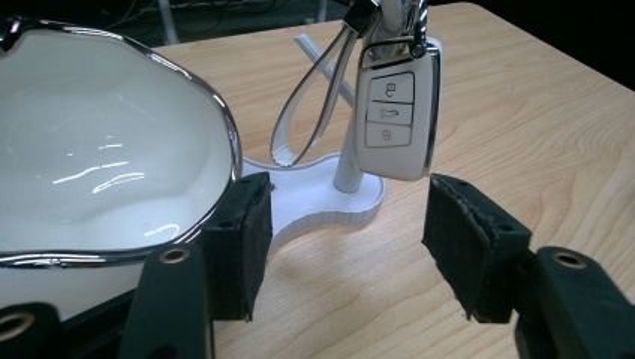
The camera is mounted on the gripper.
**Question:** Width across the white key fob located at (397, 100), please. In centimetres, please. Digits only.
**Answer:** 3.8

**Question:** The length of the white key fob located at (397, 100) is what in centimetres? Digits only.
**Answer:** 5.8

